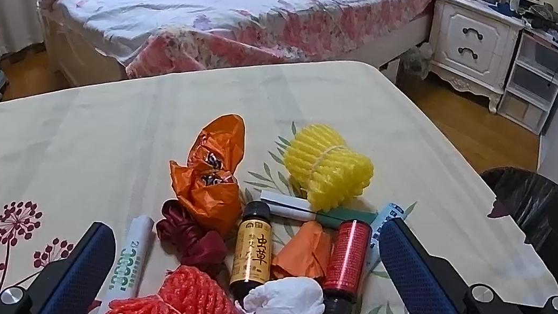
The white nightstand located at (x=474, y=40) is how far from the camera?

About 1.423 meters.

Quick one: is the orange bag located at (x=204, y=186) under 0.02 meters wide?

No.

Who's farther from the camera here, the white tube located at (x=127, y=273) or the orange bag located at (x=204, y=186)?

The orange bag.

